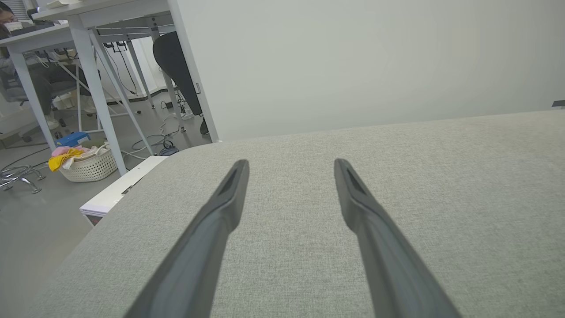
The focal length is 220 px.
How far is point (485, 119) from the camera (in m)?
0.45
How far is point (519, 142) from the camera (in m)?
0.34
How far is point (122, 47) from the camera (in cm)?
223.8
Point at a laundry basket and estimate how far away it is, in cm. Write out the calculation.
Pixel: (86, 163)
Edges: (84, 158), (94, 181)
Span in the image = √((94 - 84)² + (181 - 158)²) = 25 px
Physical span ≈ 13.7 cm
Distance = focal length × physical span / span in the image = 220 × 13.7 / 25 = 120.6 cm
